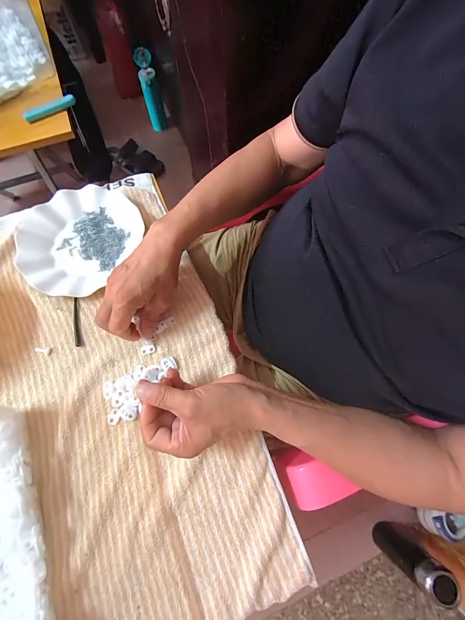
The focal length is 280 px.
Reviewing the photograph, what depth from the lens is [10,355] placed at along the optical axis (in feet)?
1.221

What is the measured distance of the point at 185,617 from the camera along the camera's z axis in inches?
11.09

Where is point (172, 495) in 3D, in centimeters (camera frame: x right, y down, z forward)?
(-6.9, 21.3, 31.5)

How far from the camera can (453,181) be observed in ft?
0.601

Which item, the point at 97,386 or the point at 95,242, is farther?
the point at 95,242

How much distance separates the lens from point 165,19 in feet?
1.834

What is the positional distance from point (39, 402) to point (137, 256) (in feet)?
0.751

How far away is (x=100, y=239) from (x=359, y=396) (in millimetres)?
420

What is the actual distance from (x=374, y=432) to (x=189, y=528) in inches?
9.09

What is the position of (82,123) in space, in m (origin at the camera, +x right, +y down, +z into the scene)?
(-0.552, -0.687, 1.010)

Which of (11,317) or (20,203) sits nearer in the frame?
(11,317)

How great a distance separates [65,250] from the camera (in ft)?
1.380

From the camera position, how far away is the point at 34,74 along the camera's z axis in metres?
0.547

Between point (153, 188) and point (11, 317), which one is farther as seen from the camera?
point (153, 188)

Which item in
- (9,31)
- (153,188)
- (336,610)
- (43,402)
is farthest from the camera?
(336,610)

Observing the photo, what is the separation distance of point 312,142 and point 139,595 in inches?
21.05

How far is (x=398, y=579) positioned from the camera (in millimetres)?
679

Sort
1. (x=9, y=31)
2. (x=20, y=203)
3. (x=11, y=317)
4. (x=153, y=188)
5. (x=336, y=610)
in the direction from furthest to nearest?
1. (x=20, y=203)
2. (x=336, y=610)
3. (x=9, y=31)
4. (x=153, y=188)
5. (x=11, y=317)

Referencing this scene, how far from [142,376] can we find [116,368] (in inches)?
1.80

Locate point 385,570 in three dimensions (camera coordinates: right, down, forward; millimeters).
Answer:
(381, 650, 689)

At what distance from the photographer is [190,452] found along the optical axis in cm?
27.7

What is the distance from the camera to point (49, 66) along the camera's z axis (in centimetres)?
55.8

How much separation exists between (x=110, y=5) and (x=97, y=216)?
1.474 meters
